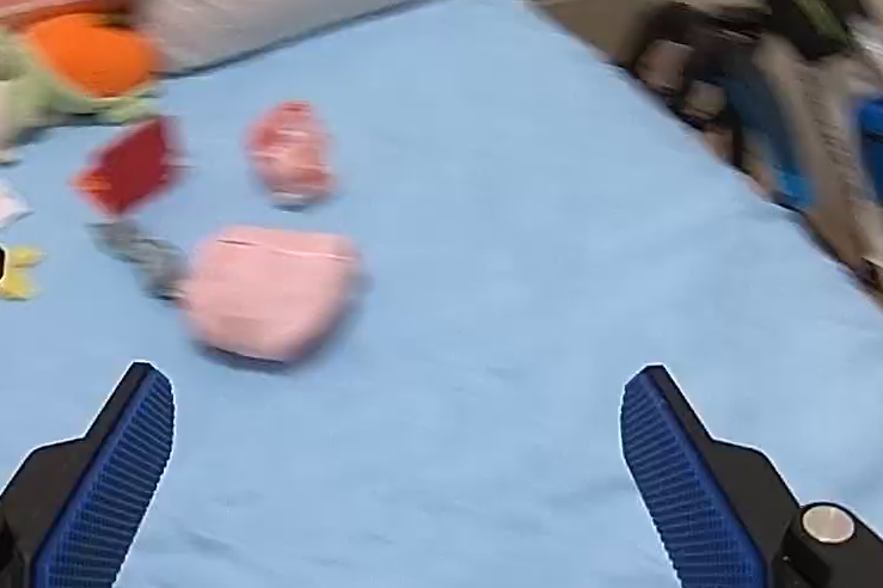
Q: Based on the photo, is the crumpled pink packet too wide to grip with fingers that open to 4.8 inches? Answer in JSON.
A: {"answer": false}
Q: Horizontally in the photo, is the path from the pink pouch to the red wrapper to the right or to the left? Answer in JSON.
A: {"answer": "left"}
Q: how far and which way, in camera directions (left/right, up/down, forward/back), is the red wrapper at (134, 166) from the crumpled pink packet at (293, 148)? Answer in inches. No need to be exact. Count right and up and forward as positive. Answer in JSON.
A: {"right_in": -6, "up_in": -1, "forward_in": 0}
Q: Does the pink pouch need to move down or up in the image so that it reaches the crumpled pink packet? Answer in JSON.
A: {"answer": "up"}
